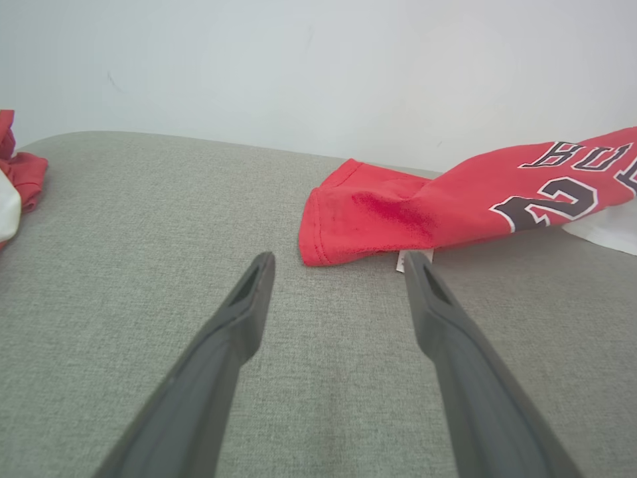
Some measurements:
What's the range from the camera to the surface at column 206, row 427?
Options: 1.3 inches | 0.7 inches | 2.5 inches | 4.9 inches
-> 2.5 inches
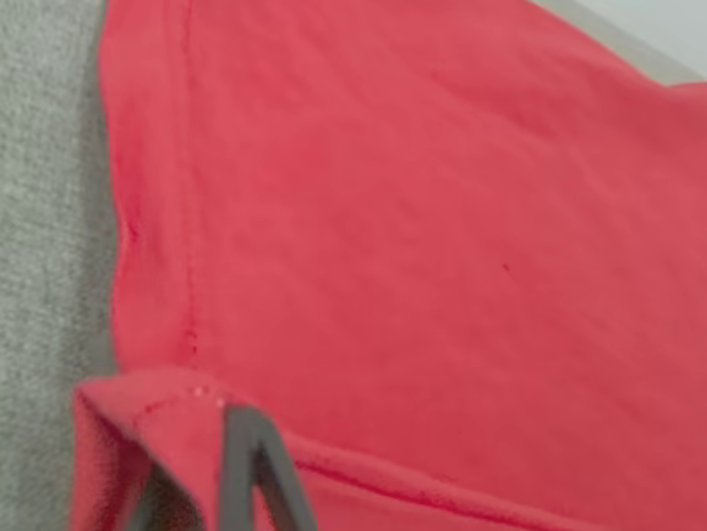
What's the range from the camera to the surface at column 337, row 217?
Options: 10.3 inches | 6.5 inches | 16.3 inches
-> 6.5 inches
